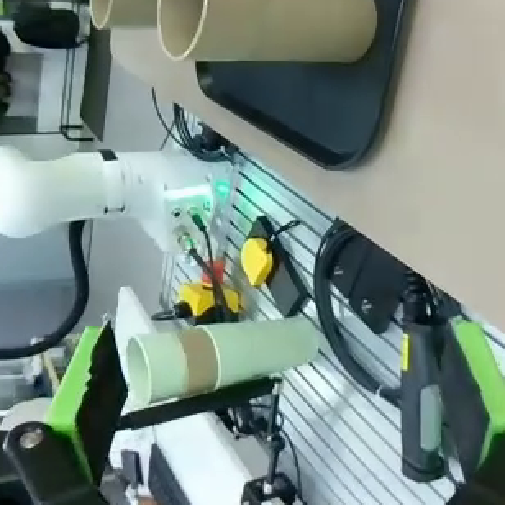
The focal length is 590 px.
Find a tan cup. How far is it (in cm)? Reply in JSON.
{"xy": [232, 4], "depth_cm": 38.2}
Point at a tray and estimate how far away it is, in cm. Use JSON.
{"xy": [322, 107], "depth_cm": 53.2}
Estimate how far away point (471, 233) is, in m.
0.39
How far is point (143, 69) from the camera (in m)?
0.92
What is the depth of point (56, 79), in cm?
427.2
